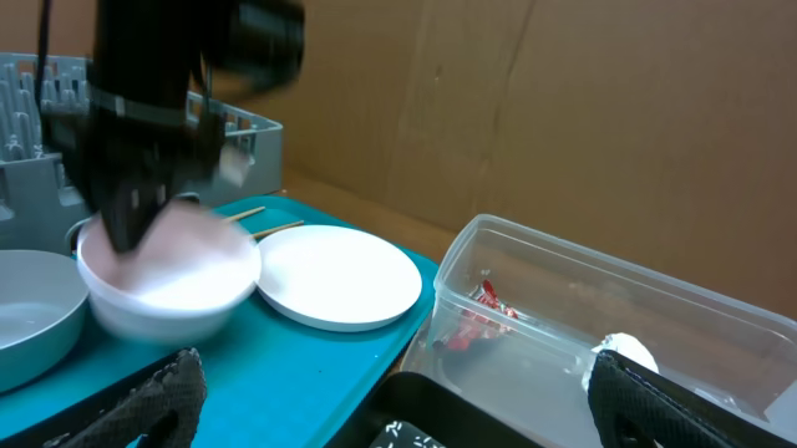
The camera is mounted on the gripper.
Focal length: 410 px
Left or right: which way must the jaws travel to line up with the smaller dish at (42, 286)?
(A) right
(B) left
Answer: (B) left
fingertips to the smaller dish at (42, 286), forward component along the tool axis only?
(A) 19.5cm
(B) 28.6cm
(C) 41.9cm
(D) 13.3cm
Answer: (A) 19.5cm
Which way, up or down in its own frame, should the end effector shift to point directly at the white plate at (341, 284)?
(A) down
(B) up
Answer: (A) down
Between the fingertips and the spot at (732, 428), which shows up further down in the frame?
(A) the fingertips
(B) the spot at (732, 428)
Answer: (B) the spot at (732, 428)
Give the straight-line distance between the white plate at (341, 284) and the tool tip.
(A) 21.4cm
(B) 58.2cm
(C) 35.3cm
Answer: (C) 35.3cm
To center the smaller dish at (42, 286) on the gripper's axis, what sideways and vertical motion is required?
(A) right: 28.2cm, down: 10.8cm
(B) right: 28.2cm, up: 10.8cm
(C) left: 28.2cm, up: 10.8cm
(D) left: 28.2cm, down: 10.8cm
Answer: (D) left: 28.2cm, down: 10.8cm
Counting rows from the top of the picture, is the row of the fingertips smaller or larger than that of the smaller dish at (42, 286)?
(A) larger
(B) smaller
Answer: (A) larger
